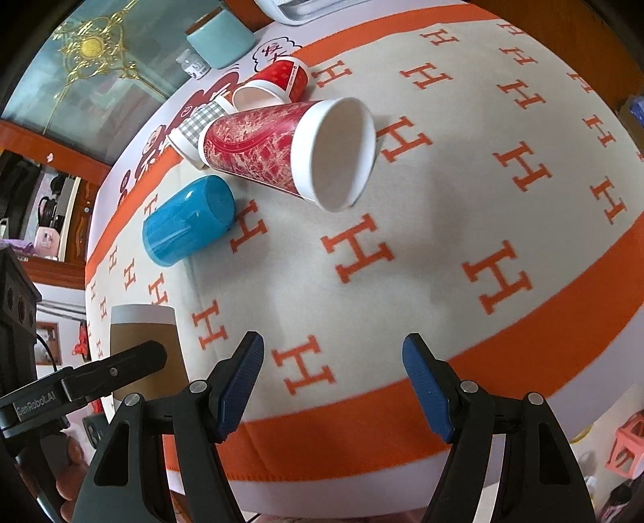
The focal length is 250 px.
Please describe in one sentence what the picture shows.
A black two-jawed gripper is positioned in front of a table covered with a white and orange cloth patterned with the letter H, on which several cups of various colours are placed, some of them lying on their sides.

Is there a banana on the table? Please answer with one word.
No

Estimate depth: point (370, 430).
7.2 inches.

Between the tablecloth @ (443, 282) and point (216, 302), which is further from where the shot was taken?
Point (216, 302).

Distance from point (216, 302) to the tablecloth @ (443, 282)?
9.0 inches.

